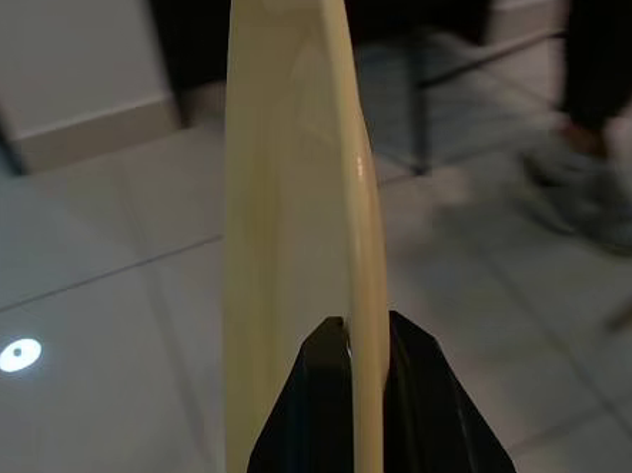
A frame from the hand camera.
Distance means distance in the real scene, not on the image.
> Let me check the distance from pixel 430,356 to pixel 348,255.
0.8 in
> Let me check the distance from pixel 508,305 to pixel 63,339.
28.9 in
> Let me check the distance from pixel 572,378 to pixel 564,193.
12.0 in
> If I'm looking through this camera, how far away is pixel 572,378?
34.6 in
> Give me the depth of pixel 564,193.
38.5 in
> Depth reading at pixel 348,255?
2.9 in
